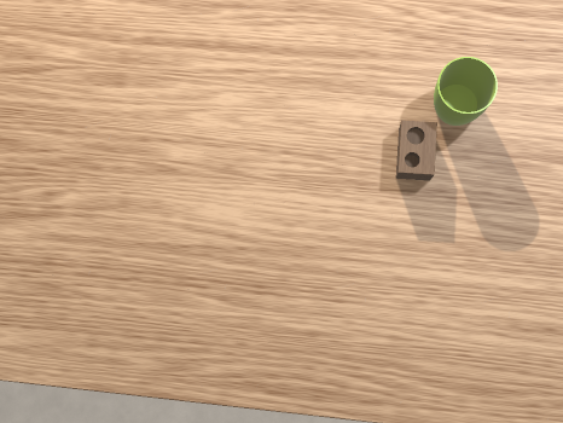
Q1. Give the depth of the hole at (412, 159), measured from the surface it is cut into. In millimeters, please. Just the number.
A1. 18

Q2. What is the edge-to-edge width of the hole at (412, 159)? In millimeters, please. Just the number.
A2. 21

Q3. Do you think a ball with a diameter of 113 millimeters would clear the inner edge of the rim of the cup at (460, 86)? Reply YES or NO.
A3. NO

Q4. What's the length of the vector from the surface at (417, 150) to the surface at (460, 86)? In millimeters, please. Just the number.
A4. 134

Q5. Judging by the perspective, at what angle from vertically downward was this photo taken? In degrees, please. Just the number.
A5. 10

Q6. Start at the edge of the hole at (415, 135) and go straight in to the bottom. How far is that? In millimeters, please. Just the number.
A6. 11

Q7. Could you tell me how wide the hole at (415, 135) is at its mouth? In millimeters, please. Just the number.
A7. 25

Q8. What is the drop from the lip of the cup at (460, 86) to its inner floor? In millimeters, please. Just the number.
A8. 82

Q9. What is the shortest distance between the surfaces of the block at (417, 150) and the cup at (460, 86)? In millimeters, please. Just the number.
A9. 14

